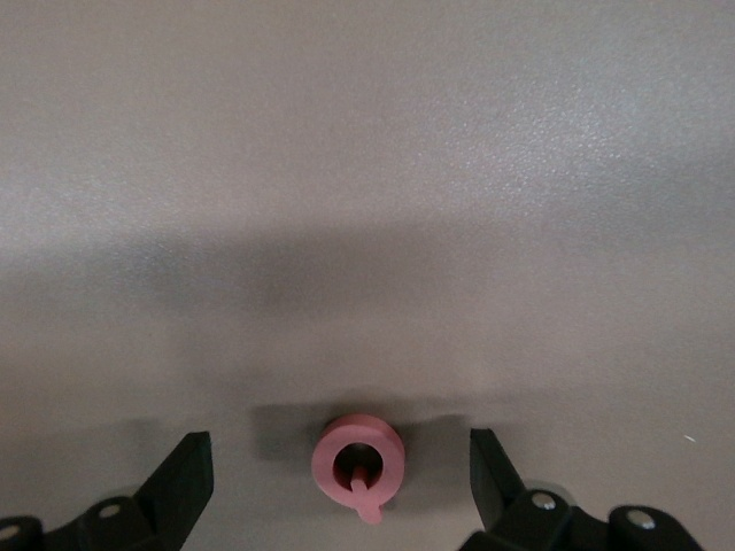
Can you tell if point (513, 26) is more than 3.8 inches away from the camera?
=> yes
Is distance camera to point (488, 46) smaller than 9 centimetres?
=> no
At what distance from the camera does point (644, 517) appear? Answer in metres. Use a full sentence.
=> Point (644, 517) appears at a camera distance of 0.094 metres.
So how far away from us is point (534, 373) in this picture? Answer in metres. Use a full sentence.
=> The camera sees point (534, 373) at a depth of 0.154 metres.
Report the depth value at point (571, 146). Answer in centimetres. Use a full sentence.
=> The estimated depth of point (571, 146) from the camera is 14.2 centimetres.
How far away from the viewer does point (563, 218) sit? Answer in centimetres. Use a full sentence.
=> The camera is separated from point (563, 218) by 14.6 centimetres.
